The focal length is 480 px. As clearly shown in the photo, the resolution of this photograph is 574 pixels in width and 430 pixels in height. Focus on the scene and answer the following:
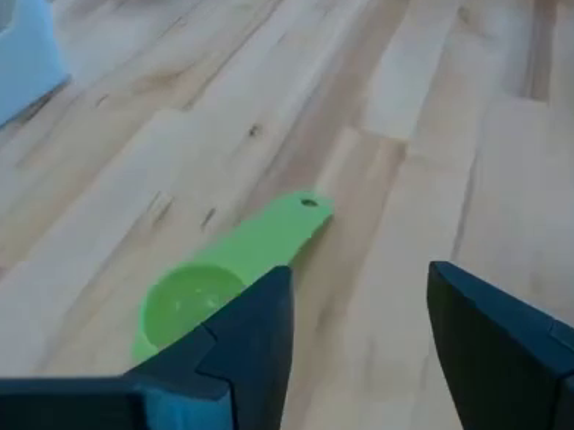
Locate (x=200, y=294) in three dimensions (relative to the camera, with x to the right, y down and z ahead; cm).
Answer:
(-4.2, 3.8, 23.6)

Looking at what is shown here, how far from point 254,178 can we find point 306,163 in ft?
0.115

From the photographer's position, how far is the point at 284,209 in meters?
0.268

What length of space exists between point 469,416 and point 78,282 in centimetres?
22.2

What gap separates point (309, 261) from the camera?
259mm

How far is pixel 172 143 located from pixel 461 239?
0.196 metres

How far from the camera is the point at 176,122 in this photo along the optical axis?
13.35 inches

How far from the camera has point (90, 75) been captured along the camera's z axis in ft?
1.242

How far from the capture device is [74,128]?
0.337 meters

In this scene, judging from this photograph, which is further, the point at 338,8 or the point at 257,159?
the point at 338,8

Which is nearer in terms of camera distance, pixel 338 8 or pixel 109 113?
pixel 109 113

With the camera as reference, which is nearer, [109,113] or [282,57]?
[109,113]

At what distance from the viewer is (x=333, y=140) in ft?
1.057

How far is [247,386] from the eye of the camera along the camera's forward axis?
6.5 centimetres

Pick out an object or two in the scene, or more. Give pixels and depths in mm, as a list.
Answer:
- small green flat-handled cup (195, 301): 235 mm

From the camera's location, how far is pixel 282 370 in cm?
8.9

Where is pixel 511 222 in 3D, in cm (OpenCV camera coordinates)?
(13.2, 0.4, 27.1)

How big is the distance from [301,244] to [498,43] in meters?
0.287
